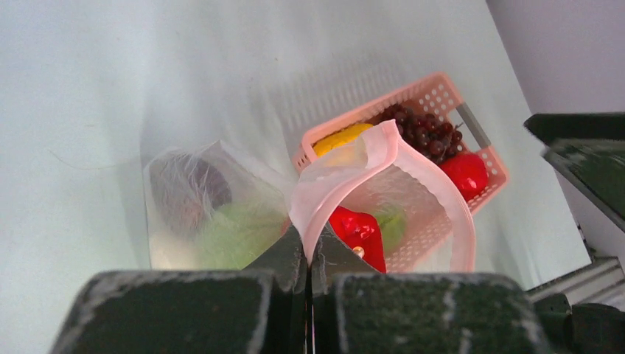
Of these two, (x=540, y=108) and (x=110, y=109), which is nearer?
(x=110, y=109)

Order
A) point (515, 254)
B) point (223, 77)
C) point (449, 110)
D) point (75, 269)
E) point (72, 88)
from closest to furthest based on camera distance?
1. point (75, 269)
2. point (72, 88)
3. point (223, 77)
4. point (449, 110)
5. point (515, 254)

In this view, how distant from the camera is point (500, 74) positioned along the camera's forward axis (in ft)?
2.32

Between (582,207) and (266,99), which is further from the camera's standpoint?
(582,207)

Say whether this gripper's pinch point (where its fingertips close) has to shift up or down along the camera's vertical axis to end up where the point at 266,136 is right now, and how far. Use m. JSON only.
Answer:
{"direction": "up", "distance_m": 0.078}

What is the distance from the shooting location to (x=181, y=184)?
1.203 ft

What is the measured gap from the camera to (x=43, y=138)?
1.154ft

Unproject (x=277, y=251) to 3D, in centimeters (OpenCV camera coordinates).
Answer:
(-1.1, 2.2, 9.4)

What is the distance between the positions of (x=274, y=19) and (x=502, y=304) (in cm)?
56.3

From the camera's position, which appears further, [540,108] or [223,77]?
[540,108]

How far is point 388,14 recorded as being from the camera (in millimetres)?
624

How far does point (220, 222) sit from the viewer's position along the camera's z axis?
1.136 ft

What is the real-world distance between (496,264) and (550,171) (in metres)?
0.28

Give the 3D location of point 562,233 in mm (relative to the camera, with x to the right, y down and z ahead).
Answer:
(501, 113, 634)

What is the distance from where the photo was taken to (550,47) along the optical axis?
2.353 feet

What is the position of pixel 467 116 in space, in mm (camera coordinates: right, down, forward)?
(245, -98, 506)

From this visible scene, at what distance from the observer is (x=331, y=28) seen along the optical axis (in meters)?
0.56

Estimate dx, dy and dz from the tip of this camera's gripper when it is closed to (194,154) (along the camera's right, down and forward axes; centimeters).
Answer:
(-14.8, -4.7, 24.3)

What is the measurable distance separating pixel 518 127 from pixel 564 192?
0.622ft

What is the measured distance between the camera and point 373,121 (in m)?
0.52

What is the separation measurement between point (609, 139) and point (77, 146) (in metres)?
0.51

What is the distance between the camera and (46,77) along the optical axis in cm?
37.0

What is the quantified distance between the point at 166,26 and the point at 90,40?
9.7cm

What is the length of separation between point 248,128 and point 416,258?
0.28 meters

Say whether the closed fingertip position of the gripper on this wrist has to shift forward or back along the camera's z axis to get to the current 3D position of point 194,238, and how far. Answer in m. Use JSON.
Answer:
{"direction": "forward", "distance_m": 0.195}

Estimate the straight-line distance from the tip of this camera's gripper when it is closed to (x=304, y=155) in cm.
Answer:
26.7

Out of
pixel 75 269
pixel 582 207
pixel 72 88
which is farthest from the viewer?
pixel 582 207
